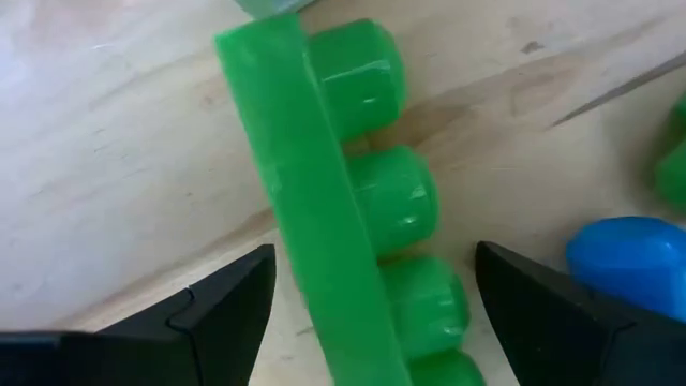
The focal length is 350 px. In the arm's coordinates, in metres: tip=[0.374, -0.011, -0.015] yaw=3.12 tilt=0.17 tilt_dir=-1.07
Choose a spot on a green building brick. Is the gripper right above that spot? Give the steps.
Green building brick: at (343, 203)
Spot straight below the gripper: (378, 256)
Gap right in the image ≈ -0.008 m
Gap up in the image ≈ 0.025 m
Image right, in the arm's axes = (cos(yaw), sin(yaw)) = (cos(3.12), sin(3.12)) = (-1.000, 0.022)
Image up, in the arm's axes = (-sin(yaw), cos(yaw)) = (-0.022, -1.000)
Move = gap right · image right + gap up · image up = -0.008 · (-1.000, 0.022) + 0.025 · (-0.022, -1.000) = (0.007, -0.025) m
Target = tip + move = (0.374, -0.011) + (0.007, -0.025) = (0.381, -0.036) m
Length of the move = √(0.007² + (-0.025)²) = 0.026 m
Lined up (within 0.02 m)? 0.026 ≥ 0.02, so no
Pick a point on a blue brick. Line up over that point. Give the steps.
Blue brick: at (627, 258)
Spot straight below the gripper: (378, 256)
Gap right in the image ≈ 0.059 m
Gap up in the image ≈ 0.009 m
Image right, in the arm's axes = (cos(yaw), sin(yaw)) = (cos(3.12), sin(3.12)) = (-1.000, 0.022)
Image up, in the arm's axes = (-sin(yaw), cos(yaw)) = (-0.022, -1.000)
Move = gap right · image right + gap up · image up = 0.059 · (-1.000, 0.022) + 0.009 · (-0.022, -1.000) = (-0.059, -0.008) m
Target = tip + move = (0.374, -0.011) + (-0.059, -0.008) = (0.315, -0.019) m
Length of the move = √((-0.059)² + (-0.008)²) = 0.060 m
Already lined up (within 0.02 m)? 0.060 ≥ 0.02, so no
